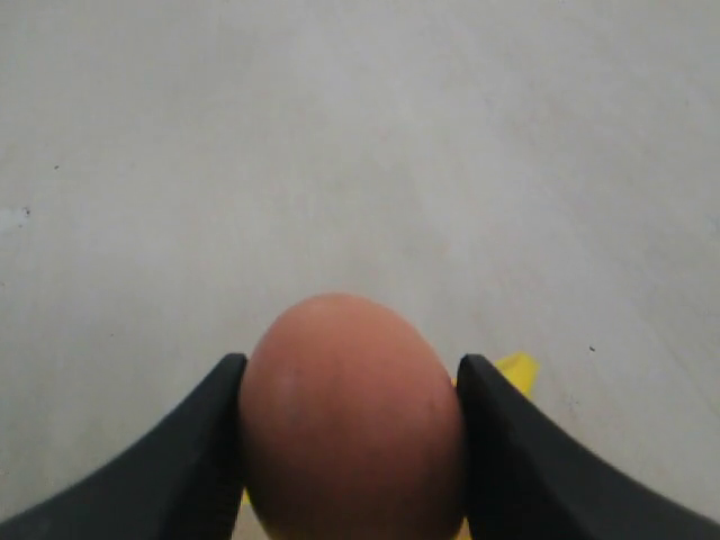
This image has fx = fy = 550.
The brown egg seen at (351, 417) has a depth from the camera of 9cm.
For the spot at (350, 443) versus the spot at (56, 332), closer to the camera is the spot at (350, 443).
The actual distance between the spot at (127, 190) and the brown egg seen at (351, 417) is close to 27cm.
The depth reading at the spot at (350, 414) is 9cm.
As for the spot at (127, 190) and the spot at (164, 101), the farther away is the spot at (164, 101).
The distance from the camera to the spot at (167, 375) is 23cm.
